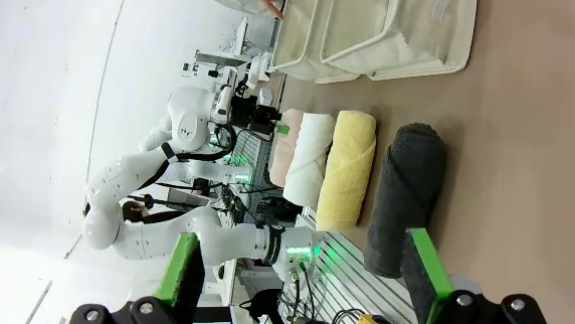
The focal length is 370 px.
How long is it, the dark grey towel at pixel 413,169? Report lengths in centimetres. Reply in plain English.

The longest measurement of the dark grey towel at pixel 413,169 is around 21.5 cm.

Which of the dark grey towel at pixel 413,169 and the white towel at pixel 304,181 is at the greater distance from the camera? Reply in plain English.

In terms of distance to the camera, between the dark grey towel at pixel 413,169 and the white towel at pixel 304,181 the larger belongs to the white towel.

What's the 3D distance the dark grey towel at pixel 413,169 to the white towel at pixel 304,181? Report lengths in centimetres. Reply in plain English.

The segment joining the dark grey towel at pixel 413,169 and the white towel at pixel 304,181 has a length of 38.2 cm.

